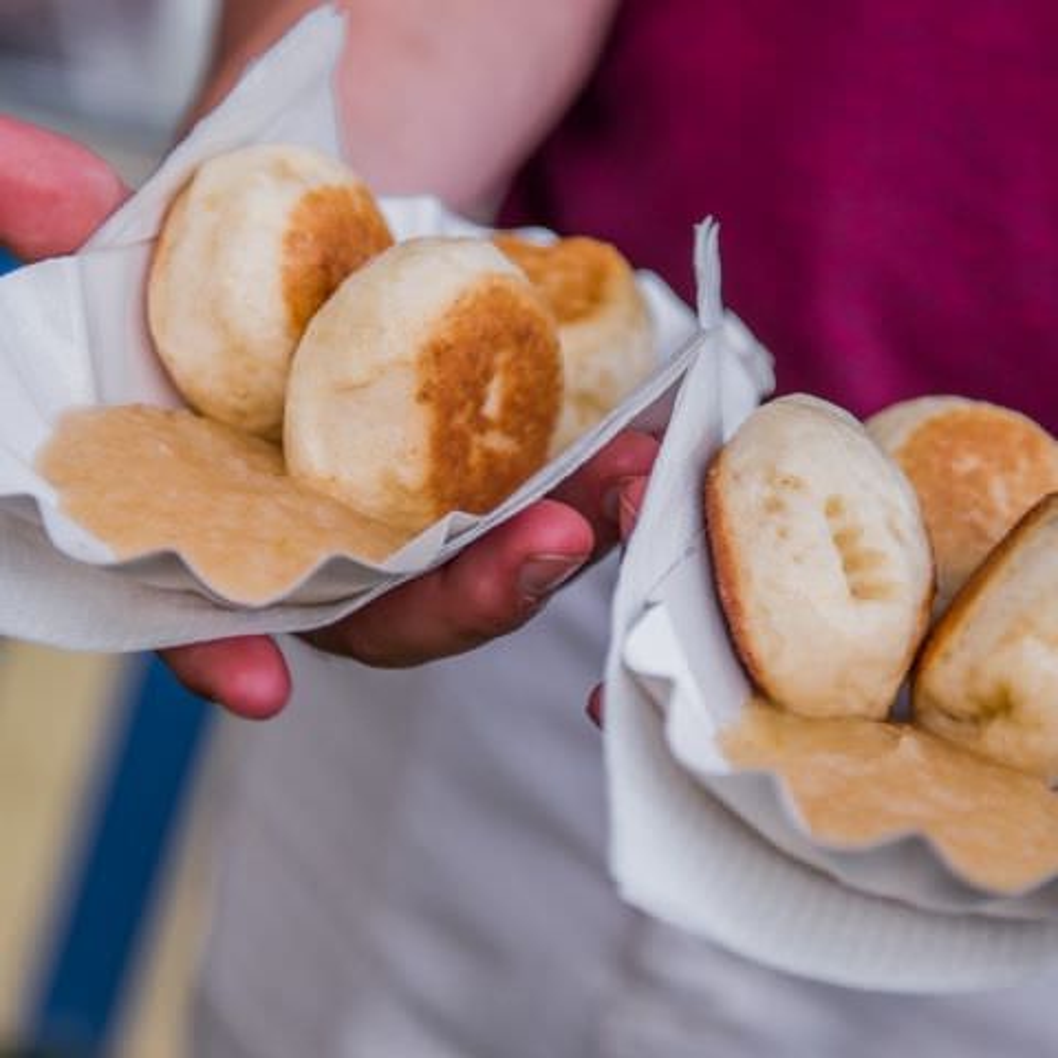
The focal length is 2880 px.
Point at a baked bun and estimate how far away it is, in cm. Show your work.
Pixel: (818, 558)
Edges: (783, 397), (854, 715)
Apparent size = √((854 − 783)² + (715 − 397)²) = 326 px
True size ≈ 5.5 cm
Depth = focal length × true size / apparent size = 2880 × 5.5 / 326 = 48.6 cm
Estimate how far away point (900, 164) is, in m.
0.614
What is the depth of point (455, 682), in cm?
67.2
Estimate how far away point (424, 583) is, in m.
0.514
